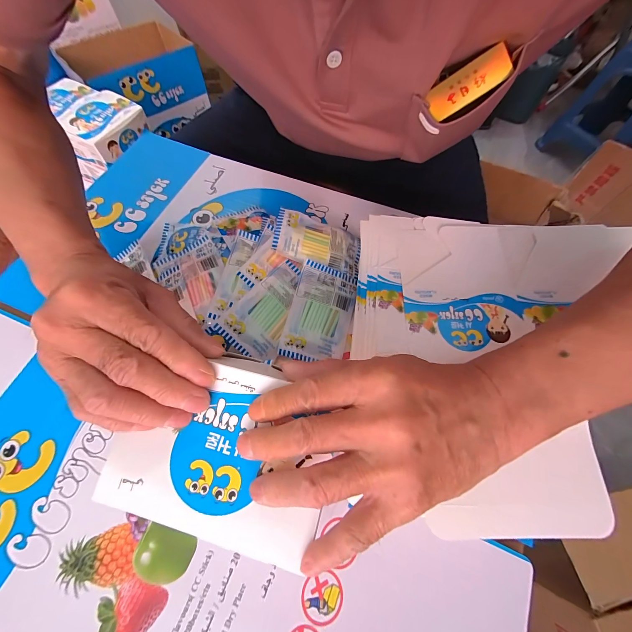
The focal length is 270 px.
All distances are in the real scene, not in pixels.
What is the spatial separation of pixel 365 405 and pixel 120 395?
14.0cm

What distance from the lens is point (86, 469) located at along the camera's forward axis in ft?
0.793

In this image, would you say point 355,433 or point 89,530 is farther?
point 89,530

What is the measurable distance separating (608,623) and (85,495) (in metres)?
0.711

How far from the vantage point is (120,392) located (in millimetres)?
159

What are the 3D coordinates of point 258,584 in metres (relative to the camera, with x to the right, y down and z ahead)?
(-0.045, 0.207, 0.212)

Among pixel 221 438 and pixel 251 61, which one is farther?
pixel 251 61

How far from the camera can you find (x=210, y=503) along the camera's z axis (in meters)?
0.168

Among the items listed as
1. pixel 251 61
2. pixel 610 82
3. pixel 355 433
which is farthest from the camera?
pixel 610 82

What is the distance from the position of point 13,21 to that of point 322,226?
0.903 ft

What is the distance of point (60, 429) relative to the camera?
255 mm

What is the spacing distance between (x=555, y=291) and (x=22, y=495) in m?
0.503

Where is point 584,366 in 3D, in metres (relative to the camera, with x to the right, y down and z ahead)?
(0.144, 0.027, 0.146)

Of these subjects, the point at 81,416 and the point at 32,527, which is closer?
the point at 81,416

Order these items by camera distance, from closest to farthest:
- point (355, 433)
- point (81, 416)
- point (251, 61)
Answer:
point (355, 433), point (81, 416), point (251, 61)

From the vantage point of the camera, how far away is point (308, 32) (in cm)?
19.7

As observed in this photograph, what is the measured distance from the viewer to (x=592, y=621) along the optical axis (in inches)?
15.61

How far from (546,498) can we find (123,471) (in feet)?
1.057

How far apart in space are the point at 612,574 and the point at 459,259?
0.560 metres

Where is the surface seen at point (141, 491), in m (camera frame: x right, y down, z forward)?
(-0.110, 0.110, 0.173)

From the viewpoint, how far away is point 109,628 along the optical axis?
0.664 ft

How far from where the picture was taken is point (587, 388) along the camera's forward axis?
145 millimetres

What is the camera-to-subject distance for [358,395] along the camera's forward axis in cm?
14.5
